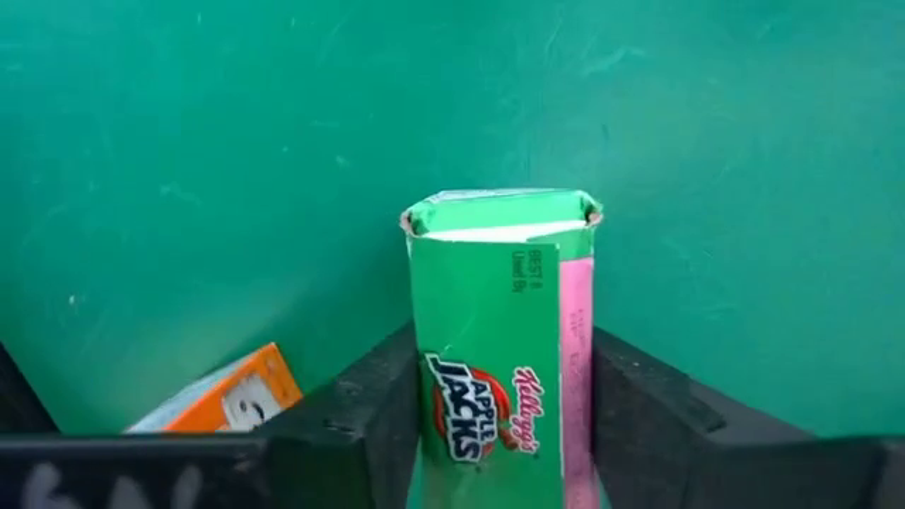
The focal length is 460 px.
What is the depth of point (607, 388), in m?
0.083
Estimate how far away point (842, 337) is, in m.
0.228
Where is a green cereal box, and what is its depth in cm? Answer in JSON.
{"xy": [501, 242], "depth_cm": 8.0}
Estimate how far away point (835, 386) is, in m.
0.233
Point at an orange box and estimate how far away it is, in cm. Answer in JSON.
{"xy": [249, 389], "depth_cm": 18.4}
